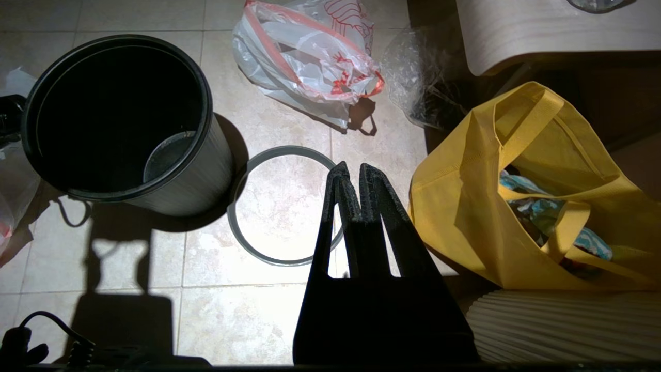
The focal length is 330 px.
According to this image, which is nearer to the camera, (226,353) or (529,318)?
(529,318)

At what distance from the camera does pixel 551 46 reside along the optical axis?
0.347 meters

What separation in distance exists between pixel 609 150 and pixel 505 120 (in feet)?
1.411

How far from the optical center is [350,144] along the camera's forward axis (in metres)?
0.741

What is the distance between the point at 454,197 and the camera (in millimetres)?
564

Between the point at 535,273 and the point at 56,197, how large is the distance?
2.867ft

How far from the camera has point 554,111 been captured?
0.387 metres

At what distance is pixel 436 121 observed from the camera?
0.722 meters

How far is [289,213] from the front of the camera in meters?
0.694

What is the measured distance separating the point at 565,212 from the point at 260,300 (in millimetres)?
524

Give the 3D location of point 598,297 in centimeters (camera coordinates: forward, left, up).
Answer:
(35.5, -29.3, -11.8)

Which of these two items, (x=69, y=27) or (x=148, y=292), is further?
(x=69, y=27)

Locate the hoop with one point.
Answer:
(242, 232)

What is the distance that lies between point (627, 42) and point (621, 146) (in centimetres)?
42.5

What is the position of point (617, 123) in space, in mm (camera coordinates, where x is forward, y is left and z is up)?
(653, -577, 130)

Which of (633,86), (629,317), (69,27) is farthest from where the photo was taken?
(69,27)

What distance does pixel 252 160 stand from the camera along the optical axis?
0.723 metres

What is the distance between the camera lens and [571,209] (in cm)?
38.6
